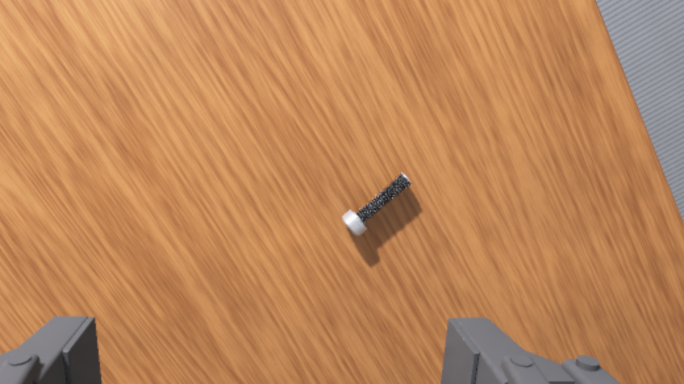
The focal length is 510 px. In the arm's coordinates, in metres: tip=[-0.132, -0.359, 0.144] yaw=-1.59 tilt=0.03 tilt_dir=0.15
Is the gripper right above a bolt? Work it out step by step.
Bolt: pixel (375, 205)
Where the gripper would land: (274, 215)
Offset right in the image ≈ 0.059 m
Offset up in the image ≈ 0.008 m
Image right, in the arm's axes = (cos(yaw), sin(yaw)) = (cos(-1.59), sin(-1.59)) = (-0.019, -1.000)
Image up, in the arm's axes = (-sin(yaw), cos(yaw)) = (1.000, -0.019)
Move = offset right × image right + offset up × image up = 0.059 × (-0.019, -1.000) + 0.008 × (1.000, -0.019) = (0.007, -0.059) m
New position = tip + move = (-0.132, -0.359) + (0.007, -0.059) = (-0.125, -0.418) m
Length of the move = √(0.007² + (-0.059)²) = 0.059 m
Lined up (within 0.02 m)? 0.059 ≥ 0.02, so no
